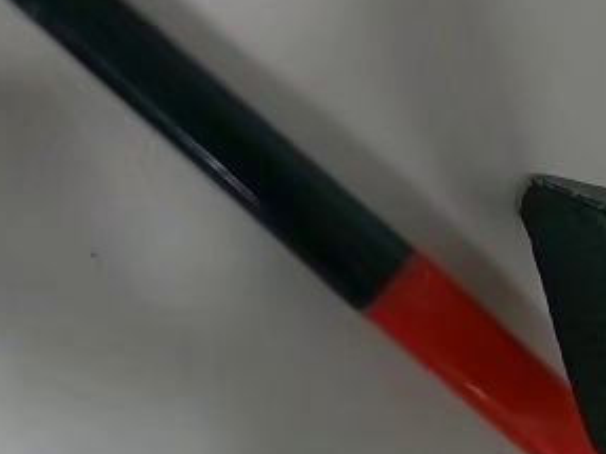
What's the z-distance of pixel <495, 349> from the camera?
10.6 cm
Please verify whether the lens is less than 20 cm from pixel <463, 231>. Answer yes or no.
yes
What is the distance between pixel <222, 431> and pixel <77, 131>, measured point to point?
4.2 cm
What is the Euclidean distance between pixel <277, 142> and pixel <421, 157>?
2.0 cm
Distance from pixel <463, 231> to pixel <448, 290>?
1.1 cm
